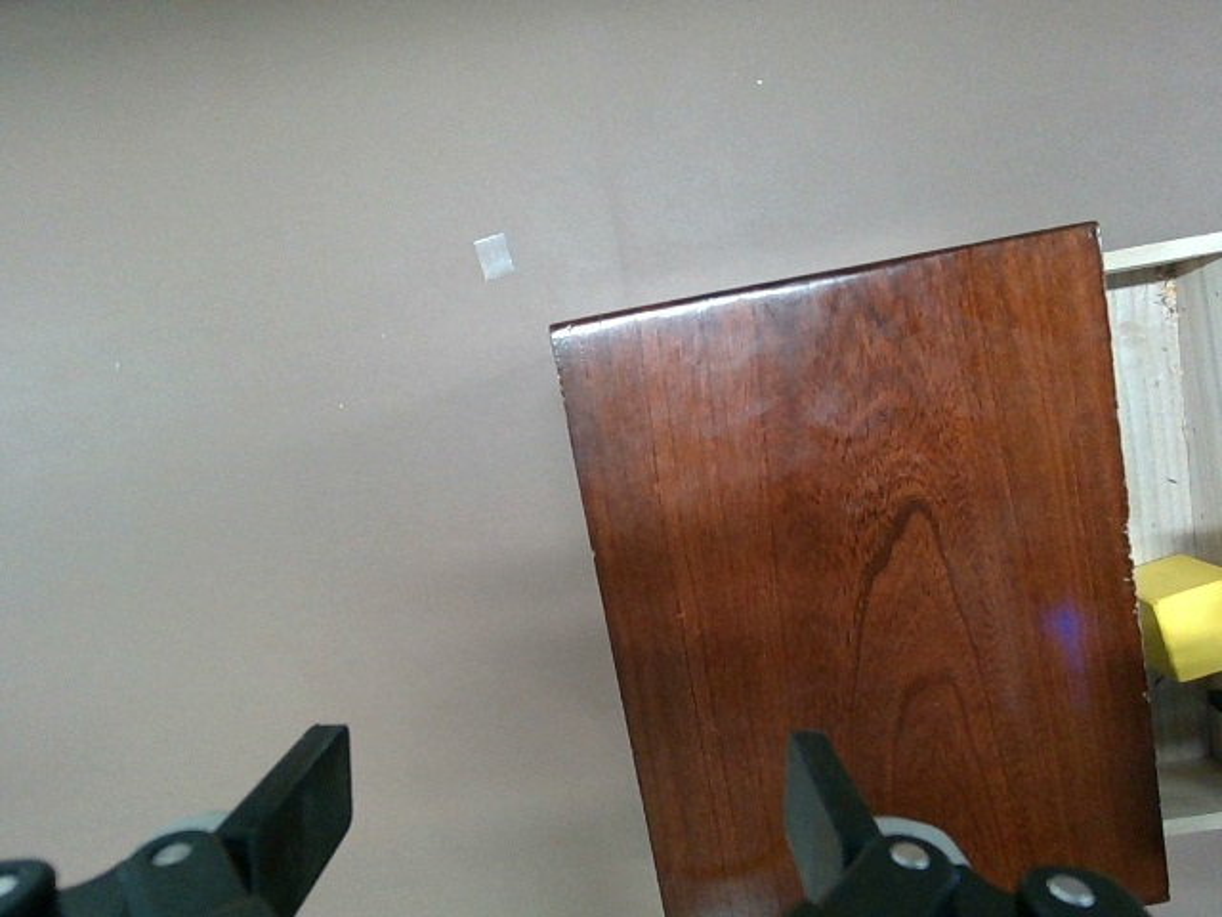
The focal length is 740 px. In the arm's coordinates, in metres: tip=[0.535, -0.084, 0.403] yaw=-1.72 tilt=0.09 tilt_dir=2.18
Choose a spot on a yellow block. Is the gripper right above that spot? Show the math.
Yellow block: pixel (1177, 587)
Spot straight below the gripper: (624, 530)
Error right in the picture ~ 0.305 m
Error up in the picture ~ -0.048 m
Picture right, in the arm's axes = (cos(yaw), sin(yaw)) = (cos(-1.72), sin(-1.72)) = (-0.149, -0.989)
Picture up, in the arm's axes = (-sin(yaw), cos(yaw)) = (0.989, -0.149)
Move = error right * picture right + error up * picture up = 0.305 * (-0.149, -0.989) + (-0.048) * (0.989, -0.149) = (-0.093, -0.294) m
New position = tip + move = (0.535, -0.084) + (-0.093, -0.294) = (0.442, -0.378) m
Distance to move = sqrt((-0.093)**2 + (-0.294)**2) = 0.308 m
Lined up (within 0.02 m)? 0.308 >= 0.02, so no
